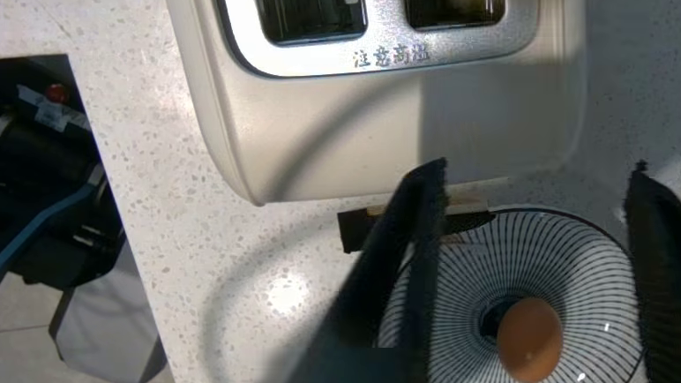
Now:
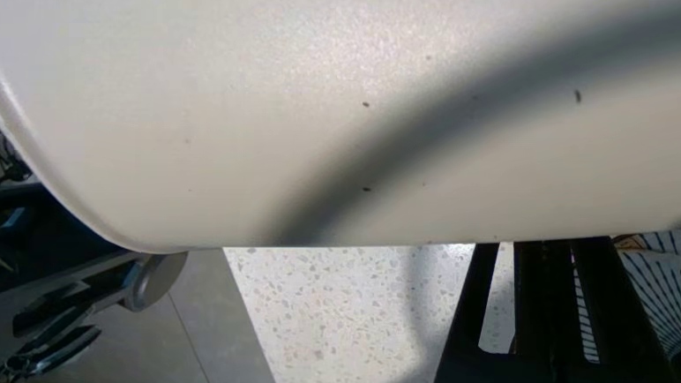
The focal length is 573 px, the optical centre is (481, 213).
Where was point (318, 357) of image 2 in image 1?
[217, 356]
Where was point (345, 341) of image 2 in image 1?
[243, 338]
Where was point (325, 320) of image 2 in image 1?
[227, 323]
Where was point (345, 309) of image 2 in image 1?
[245, 311]
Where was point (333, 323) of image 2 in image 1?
[234, 324]
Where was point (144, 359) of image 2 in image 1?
out of view
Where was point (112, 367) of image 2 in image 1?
out of view
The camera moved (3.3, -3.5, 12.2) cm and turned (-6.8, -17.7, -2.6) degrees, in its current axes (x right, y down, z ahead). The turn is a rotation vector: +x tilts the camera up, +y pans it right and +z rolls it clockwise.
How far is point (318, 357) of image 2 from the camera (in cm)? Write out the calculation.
Match in image 1: (217, 356)
Lens distortion: small
With the camera's turn undone = (217, 356) rotated by (6.8, 17.7, 2.6) degrees = (409, 269)
Shift in x = 409 - 318 = 91 px
Pixels from centre = 409 - 481 = -72 px
Depth = (focal length · move right - pixels from centre · move ahead) / shift = (573 · 3.3 - (-72) · 12.2) / 91 = (1890.9 - (-878.4)) / 91 = 2769.3 / 91 = 30.4 cm
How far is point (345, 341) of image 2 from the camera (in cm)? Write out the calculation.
Match in image 1: (243, 338)
Lens distortion: small
With the camera's turn undone = (243, 338) rotated by (6.8, 17.7, 2.6) degrees = (431, 255)
Shift in x = 431 - 345 = 86 px
Pixels from centre = 431 - 481 = -50 px
Depth = (focal length · move right - pixels from centre · move ahead) / shift = (573 · 3.3 - (-50) · 12.2) / 86 = (1890.9 - (-610)) / 86 = 2500.9 / 86 = 29.1 cm
